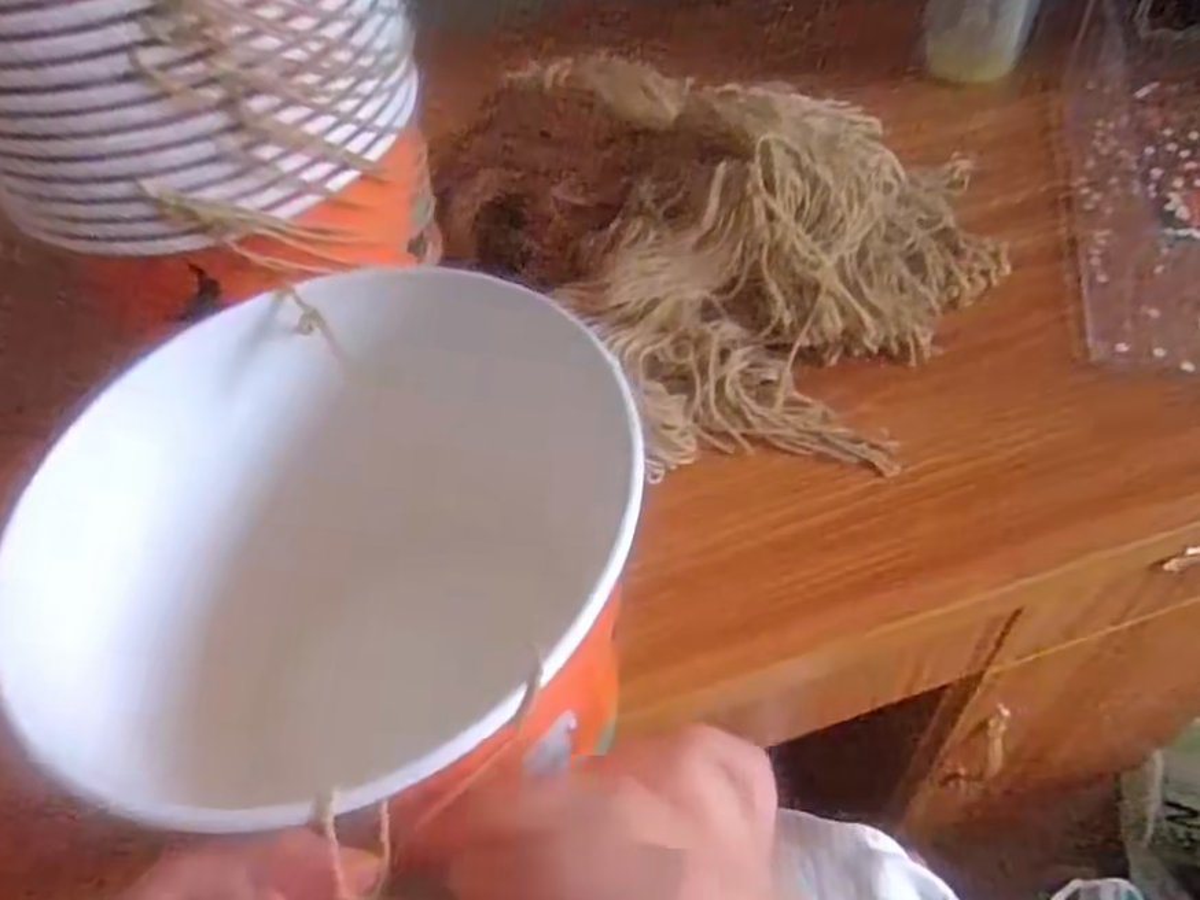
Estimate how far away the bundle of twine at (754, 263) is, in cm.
41.3
